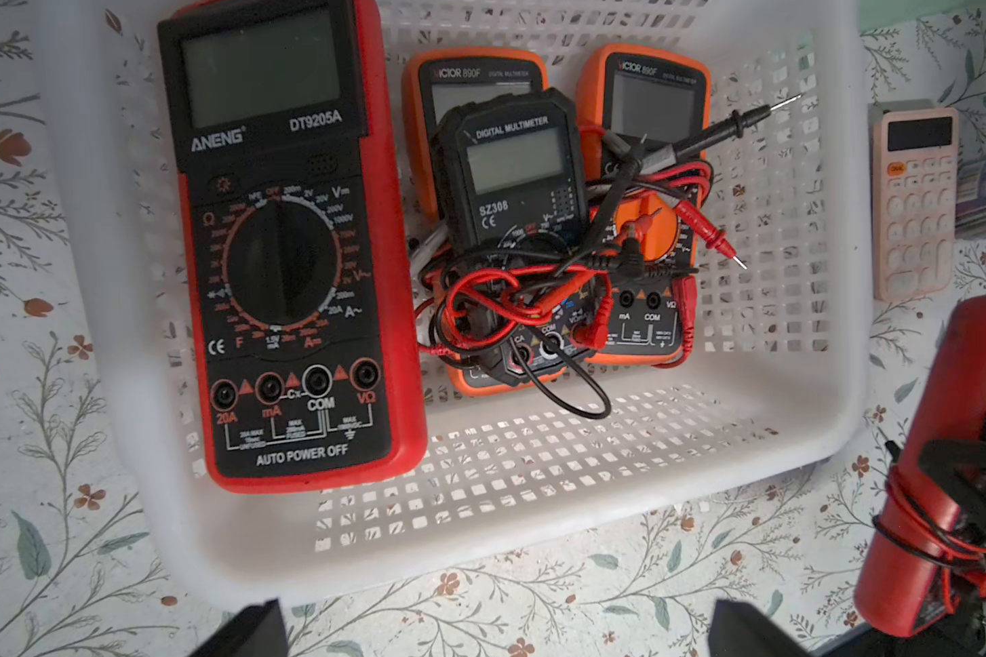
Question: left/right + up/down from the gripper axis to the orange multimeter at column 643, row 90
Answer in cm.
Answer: right 9.0; up 10.3

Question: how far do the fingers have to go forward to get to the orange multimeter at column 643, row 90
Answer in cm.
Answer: 24.6

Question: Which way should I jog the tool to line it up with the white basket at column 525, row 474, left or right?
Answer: right

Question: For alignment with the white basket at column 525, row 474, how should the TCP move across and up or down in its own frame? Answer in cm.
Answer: right 1.8; down 6.5

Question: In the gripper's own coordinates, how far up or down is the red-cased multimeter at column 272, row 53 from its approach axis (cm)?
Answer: up 11.0

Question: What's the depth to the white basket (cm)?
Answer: 23.7

